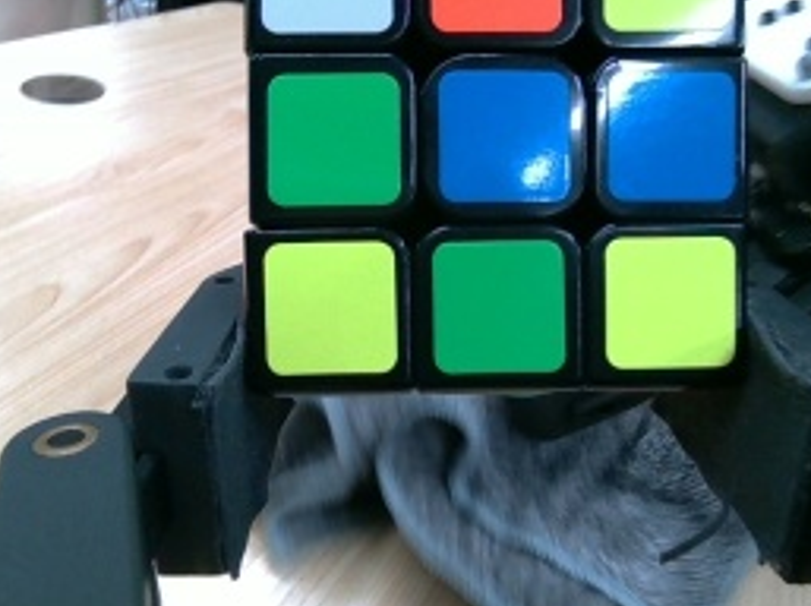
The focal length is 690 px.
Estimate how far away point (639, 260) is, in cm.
8.1
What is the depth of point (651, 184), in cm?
8.0
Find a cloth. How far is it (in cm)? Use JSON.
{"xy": [572, 528], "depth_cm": 22.4}
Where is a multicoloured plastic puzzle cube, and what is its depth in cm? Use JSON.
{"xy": [497, 74], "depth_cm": 7.9}
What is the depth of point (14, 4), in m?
1.731
